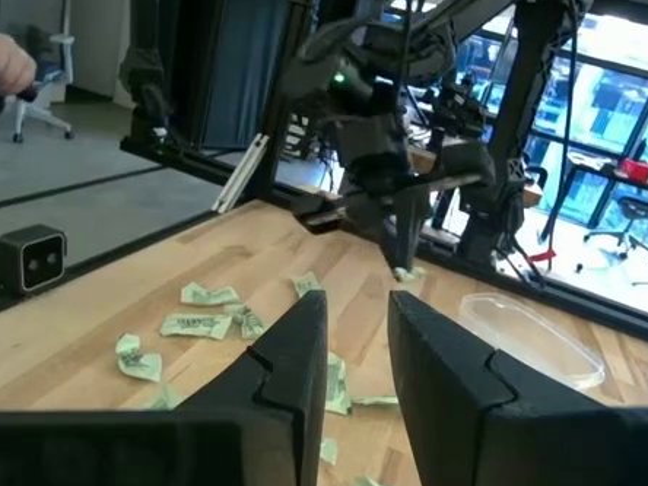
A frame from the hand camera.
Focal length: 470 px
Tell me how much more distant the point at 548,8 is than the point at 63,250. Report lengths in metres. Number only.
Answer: 0.152
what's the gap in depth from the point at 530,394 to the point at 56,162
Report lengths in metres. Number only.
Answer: 2.875
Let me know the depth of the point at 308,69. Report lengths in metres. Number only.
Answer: 0.426
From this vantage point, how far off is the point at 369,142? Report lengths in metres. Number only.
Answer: 0.403
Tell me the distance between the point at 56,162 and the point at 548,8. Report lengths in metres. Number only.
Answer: 3.070
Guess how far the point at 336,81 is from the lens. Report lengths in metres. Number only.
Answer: 0.414
